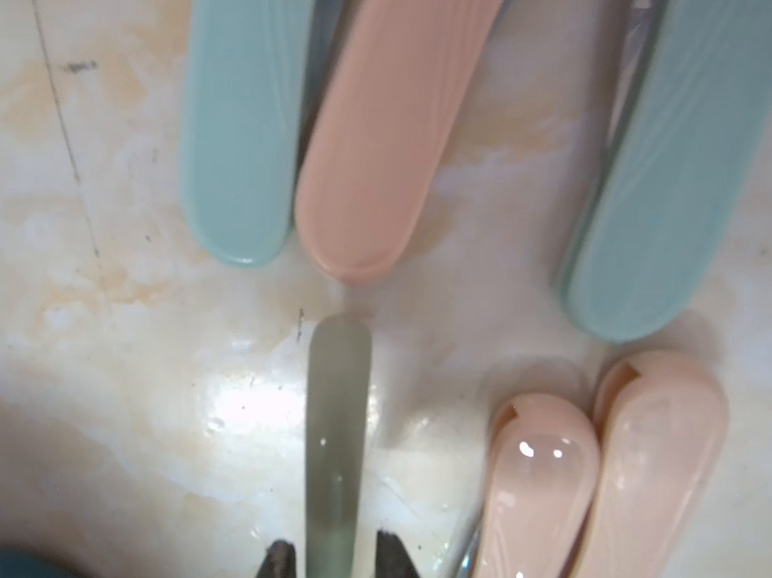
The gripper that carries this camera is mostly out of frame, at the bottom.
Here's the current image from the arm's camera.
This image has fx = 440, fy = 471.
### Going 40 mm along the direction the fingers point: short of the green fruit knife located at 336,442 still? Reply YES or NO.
NO

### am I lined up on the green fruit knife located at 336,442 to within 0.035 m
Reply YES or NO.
YES

